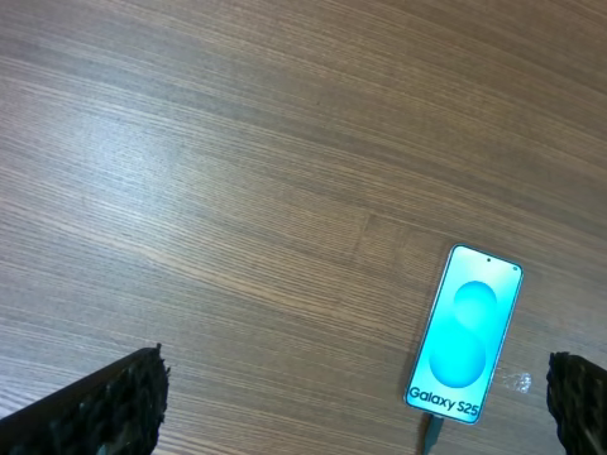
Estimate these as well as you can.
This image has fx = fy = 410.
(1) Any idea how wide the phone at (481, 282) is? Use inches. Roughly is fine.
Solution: 3 inches
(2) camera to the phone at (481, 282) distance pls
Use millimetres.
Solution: 362 millimetres
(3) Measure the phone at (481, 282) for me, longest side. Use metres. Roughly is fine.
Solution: 0.15 metres
